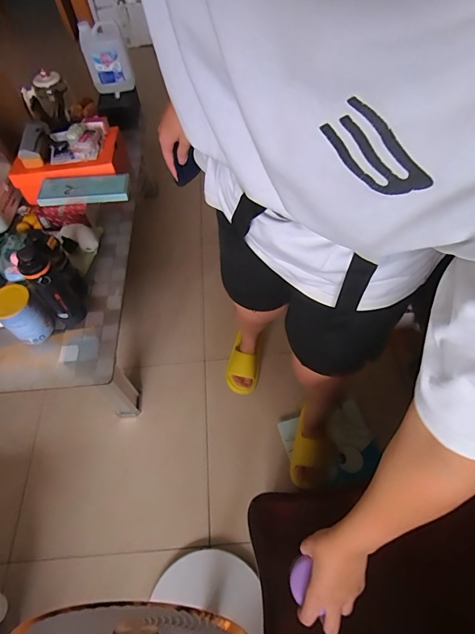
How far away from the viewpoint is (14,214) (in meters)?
1.28

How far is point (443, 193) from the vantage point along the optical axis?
204 mm

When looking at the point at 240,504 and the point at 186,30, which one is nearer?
the point at 186,30

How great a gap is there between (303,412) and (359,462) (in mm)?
231

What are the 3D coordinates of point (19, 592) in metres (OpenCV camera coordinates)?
(-0.618, 0.782, 1.078)

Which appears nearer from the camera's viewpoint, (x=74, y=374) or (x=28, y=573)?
(x=74, y=374)

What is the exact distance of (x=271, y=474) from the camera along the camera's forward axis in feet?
3.93

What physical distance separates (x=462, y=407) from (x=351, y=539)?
0.26 m

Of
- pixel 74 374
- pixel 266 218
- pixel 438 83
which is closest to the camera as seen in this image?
pixel 438 83

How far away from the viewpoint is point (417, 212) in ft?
0.74

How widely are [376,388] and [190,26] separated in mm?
1202

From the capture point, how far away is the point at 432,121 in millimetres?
188

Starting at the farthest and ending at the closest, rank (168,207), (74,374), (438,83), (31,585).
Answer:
1. (168,207)
2. (31,585)
3. (74,374)
4. (438,83)

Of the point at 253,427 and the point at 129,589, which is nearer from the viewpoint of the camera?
the point at 129,589

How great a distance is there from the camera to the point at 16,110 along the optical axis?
1448mm

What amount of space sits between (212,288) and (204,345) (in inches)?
10.47

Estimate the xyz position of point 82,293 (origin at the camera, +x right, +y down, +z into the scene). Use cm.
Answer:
(-44.8, -6.7, 109.5)

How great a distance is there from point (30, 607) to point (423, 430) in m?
1.24

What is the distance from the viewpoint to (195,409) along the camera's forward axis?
4.442ft

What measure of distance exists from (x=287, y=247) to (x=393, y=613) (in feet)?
2.10

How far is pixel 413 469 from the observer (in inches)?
12.87

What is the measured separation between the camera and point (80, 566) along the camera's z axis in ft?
3.55

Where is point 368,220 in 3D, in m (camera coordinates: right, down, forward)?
(0.090, -0.066, 0.262)
